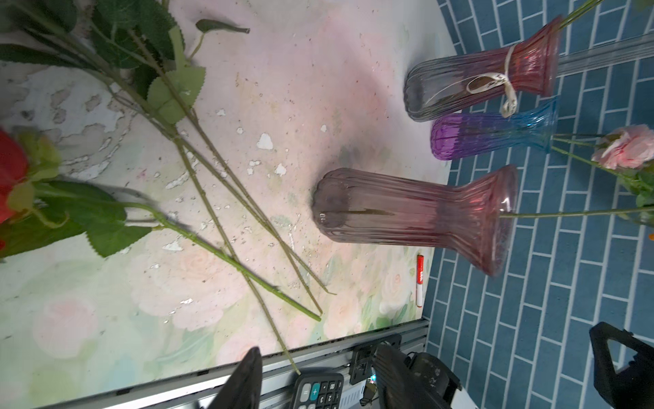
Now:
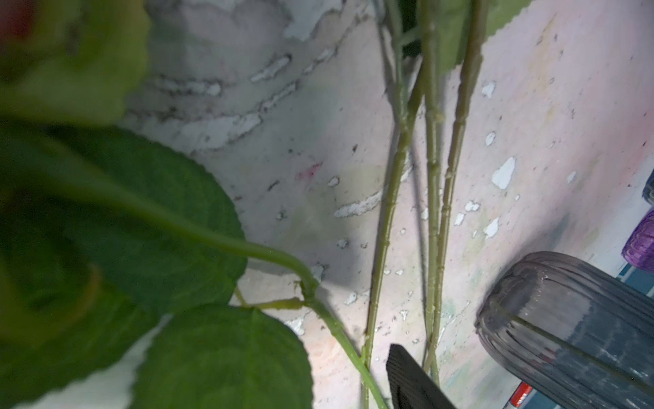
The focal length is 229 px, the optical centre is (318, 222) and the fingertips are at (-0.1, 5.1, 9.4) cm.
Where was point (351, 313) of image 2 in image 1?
[208, 234]
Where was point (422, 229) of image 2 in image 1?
[227, 182]
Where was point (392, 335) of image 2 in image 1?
[249, 243]
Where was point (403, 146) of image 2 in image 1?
[183, 150]
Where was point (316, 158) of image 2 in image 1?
[142, 168]
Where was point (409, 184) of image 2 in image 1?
[202, 164]
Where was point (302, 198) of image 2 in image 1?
[144, 185]
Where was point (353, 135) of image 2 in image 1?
[155, 154]
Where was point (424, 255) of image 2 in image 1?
[239, 194]
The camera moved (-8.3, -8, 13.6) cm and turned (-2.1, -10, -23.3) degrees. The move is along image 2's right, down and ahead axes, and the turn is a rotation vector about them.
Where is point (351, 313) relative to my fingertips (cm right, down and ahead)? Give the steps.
Same point in image 1: (208, 234)
Lens distortion: small
Without the rotation = (208, 234) rotated by (2.1, 10, 23.3) degrees = (258, 191)
Disparity in y = 191 - 313 = -122 px
Pixels from centre = 191 - 222 = -31 px
Depth = (focal length * move down - pixels from centre * move ahead) / disparity = (229 * (-8) - (-31) * 13.6) / (-122) = (-1832 - (-421.6)) / (-122) = -1410.4 / (-122) = 11.6 cm
Right of the camera ~ 1.7 cm
Down from the camera ~ 4.3 cm
From the fingertips = (right, down, depth) - fingertips = (1.7, 4.3, 11.6) - (-0.1, 5.1, 9.4) = (1.8, -0.8, 2.2) cm
Between the fingers? no
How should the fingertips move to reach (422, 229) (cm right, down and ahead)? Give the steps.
Same point in image 1: (227, 182)
Lens distortion: small
Without the rotation = (227, 182) rotated by (2.1, 10, 23.3) degrees = (293, 152)
Disparity in x = 293 - 422 = -129 px
Pixels from centre = 293 - 318 = -25 px
Depth = (focal length * move right - pixels from centre * move ahead) / disparity = (229 * (-8.3) - (-25) * 13.6) / (-129) = (-1900.7 - (-340)) / (-129) = -1560.7 / (-129) = 12.1 cm
Right of the camera = (x - centre x) * depth / focal length = (422 - 318) * 12.1 / 229 = 5.5 cm
Down from the camera = (y - centre y) * depth / focal length = (229 - 222) * 12.1 / 229 = 0.4 cm
From the fingertips = (right, down, depth) - fingertips = (5.5, 0.4, 12.1) - (-0.1, 5.1, 9.4) = (5.6, -4.7, 2.7) cm
Between the fingers? no
